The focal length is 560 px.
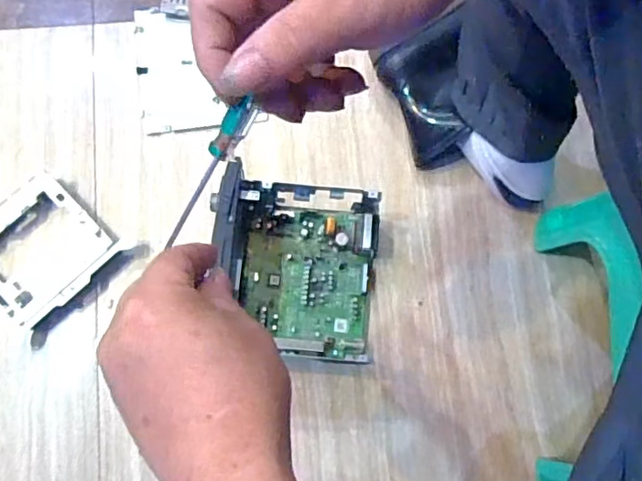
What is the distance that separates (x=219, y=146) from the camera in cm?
26.1

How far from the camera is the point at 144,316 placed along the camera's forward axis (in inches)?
9.22

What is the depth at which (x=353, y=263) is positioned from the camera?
0.680 metres

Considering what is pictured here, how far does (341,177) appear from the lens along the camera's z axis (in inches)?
28.13

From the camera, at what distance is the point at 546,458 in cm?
63.0

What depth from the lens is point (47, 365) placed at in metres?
0.674

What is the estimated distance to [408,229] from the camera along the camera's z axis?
2.299ft

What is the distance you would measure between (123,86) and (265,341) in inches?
23.34

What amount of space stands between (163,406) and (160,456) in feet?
0.066

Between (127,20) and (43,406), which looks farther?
(127,20)

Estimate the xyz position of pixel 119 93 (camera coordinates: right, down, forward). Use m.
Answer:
(-0.263, -0.192, 0.739)

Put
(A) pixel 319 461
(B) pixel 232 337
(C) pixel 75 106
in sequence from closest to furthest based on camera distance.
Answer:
(B) pixel 232 337 < (A) pixel 319 461 < (C) pixel 75 106

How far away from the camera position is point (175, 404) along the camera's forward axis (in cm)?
22.5

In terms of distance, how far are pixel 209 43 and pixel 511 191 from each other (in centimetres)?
51.2

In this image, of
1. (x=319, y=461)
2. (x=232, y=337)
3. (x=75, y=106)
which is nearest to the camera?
(x=232, y=337)

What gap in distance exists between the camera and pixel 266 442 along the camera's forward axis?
0.219 metres

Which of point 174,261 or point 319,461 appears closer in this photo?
point 174,261

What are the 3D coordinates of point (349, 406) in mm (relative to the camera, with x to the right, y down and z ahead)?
(33, 195, 661)

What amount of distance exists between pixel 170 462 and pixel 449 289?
1.697ft

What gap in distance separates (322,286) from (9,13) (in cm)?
56.4

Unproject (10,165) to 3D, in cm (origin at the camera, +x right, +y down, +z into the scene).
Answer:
(-38.8, -9.4, 70.8)

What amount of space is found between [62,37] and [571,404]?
79.6 centimetres
